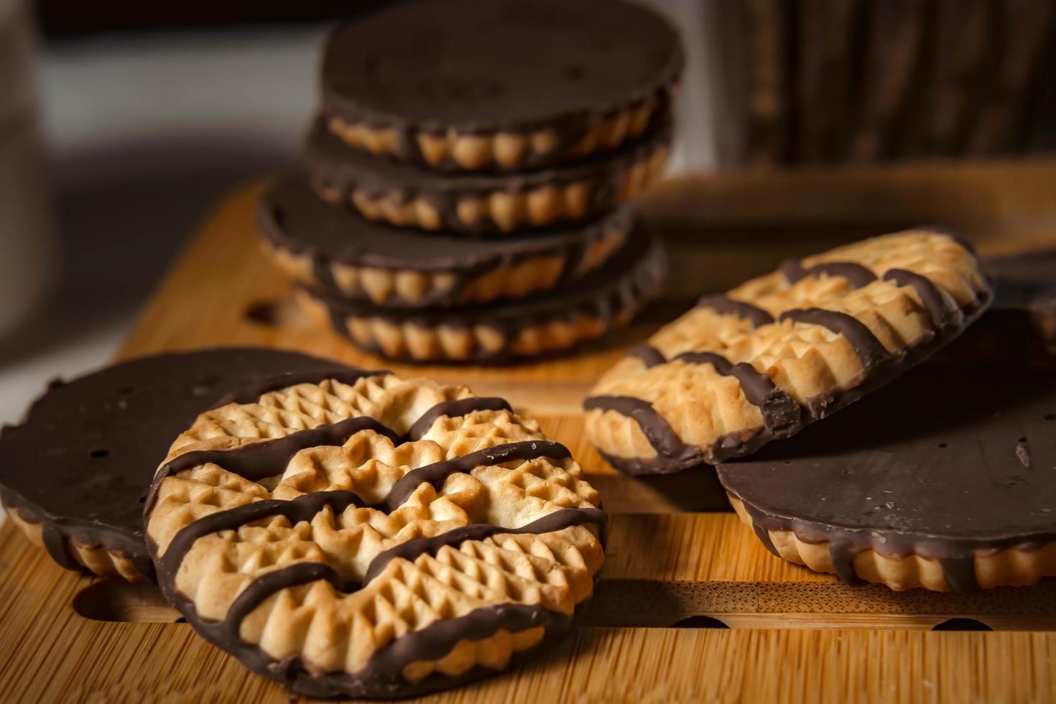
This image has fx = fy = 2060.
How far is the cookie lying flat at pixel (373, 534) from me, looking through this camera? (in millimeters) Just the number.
277
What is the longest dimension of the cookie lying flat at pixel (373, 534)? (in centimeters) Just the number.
6
